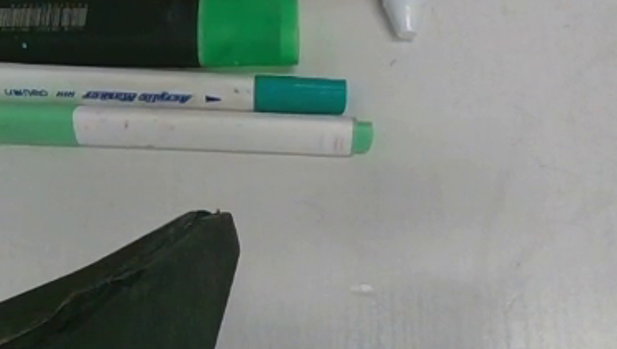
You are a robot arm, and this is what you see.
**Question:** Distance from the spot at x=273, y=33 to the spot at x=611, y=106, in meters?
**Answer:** 0.124 m

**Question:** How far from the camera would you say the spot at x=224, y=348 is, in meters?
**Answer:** 0.223 m

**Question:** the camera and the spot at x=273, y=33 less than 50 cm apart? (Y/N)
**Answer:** Y

